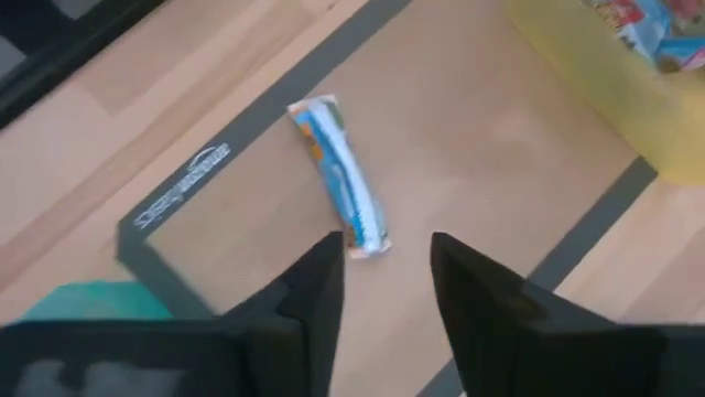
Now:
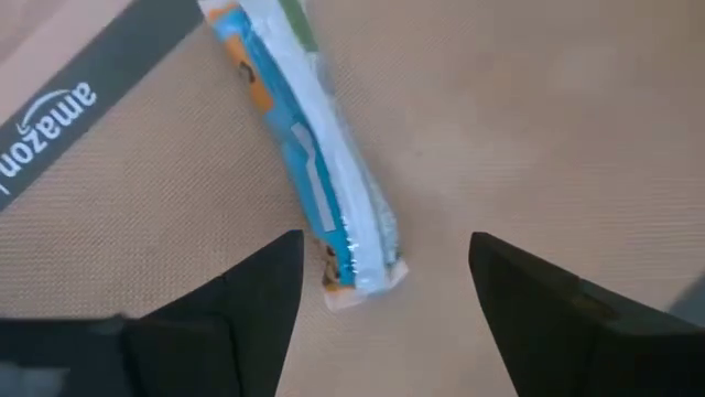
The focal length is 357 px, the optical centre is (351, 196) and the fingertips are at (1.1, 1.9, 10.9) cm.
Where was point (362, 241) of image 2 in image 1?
[367, 222]
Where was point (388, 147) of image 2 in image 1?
[381, 175]
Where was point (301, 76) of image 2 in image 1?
[338, 142]
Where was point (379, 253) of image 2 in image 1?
[376, 230]
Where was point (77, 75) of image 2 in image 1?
[222, 139]
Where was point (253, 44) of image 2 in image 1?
[315, 127]
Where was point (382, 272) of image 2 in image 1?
[378, 241]
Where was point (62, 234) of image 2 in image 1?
[210, 217]
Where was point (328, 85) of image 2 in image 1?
[351, 146]
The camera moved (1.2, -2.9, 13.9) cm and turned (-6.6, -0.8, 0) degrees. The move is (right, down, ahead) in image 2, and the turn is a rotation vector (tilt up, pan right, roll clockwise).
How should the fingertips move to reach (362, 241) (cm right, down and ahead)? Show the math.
Same point in image 1: (367, 222)
Lens distortion: small
Corrected for the turn = (367, 222) rotated by (6.6, 0.8, 0) degrees = (372, 181)
Shift in y = 181 - 241 = -60 px
Pixels from centre = 181 - 196 = -15 px
Depth = (focal length × move down - pixels from centre × move ahead) / shift = (357 × (-2.9) - (-15) × 13.9) / (-60) = (-1035.3 - (-208.5)) / (-60) = -826.8 / (-60) = 13.8 cm
Right of the camera = (x - centre x) × depth / focal length = (362 - 351) × 13.8 / 357 = 0.4 cm
Down from the camera = (y - centre y) × depth / focal length = (241 - 196) × 13.8 / 357 = 1.7 cm
Offset = (right, down, depth) - fingertips = (0.4, 1.7, 13.8) - (1.1, 1.9, 10.9) = (-0.7, -0.2, 2.9) cm
Between the fingers? no
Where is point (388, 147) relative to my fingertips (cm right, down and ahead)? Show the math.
Same point in image 1: (381, 175)
Lens distortion: small, but the point shifts too little to triangulate reliably
Depth ≈ 15.8 cm
Right of the camera = (x - centre x) × depth / focal length = (388 - 351) × 15.8 / 357 = 1.6 cm
Down from the camera = (y - centre y) × depth / focal length = (147 - 196) × 15.8 / 357 = -2.2 cm
Offset = (right, down, depth) - fingertips = (1.6, -2.2, 15.8) - (1.1, 1.9, 10.9) = (0.5, -4.1, 4.9) cm
Between the fingers? no
